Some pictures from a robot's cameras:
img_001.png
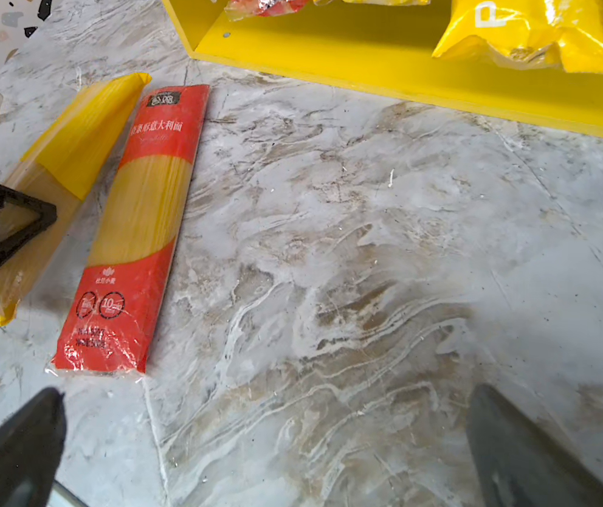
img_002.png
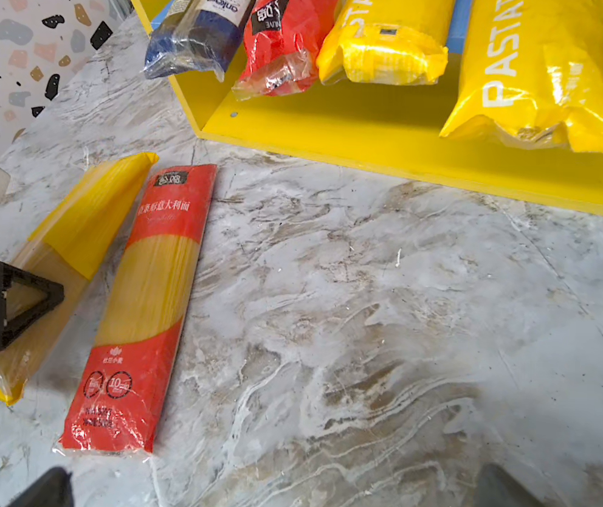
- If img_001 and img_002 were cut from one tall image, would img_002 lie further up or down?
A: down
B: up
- B
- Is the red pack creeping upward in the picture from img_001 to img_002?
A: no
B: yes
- A
